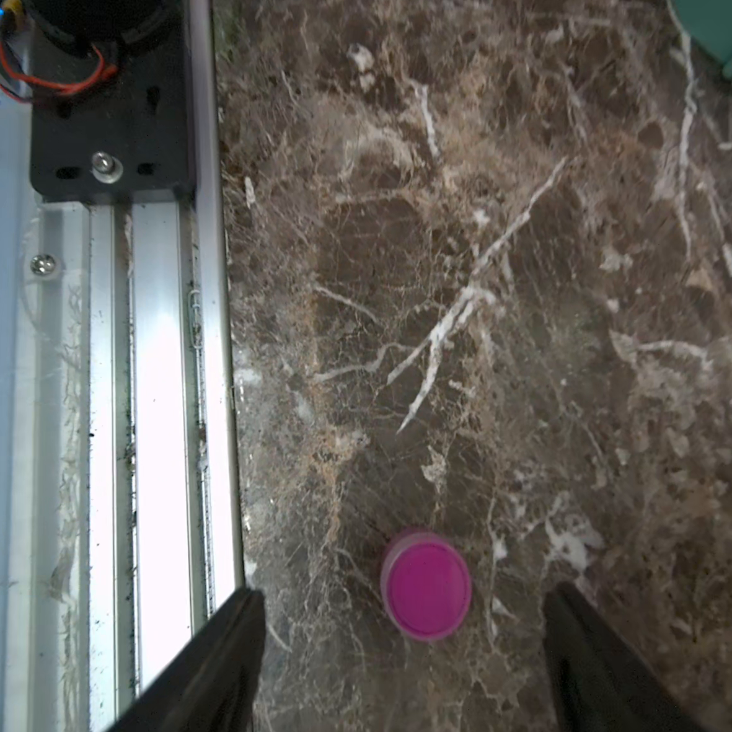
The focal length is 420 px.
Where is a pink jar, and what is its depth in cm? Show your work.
Pixel: (427, 595)
Endpoints: (379, 585), (471, 585)
Size in pixels = 471 - 379 = 92 px
True size ~ 3.5 cm
Depth = focal length * true size / size in pixels = 420 * 3.5 / 92 = 16.0 cm
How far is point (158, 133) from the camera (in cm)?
20.0
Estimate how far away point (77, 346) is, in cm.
18.7
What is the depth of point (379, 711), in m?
0.174
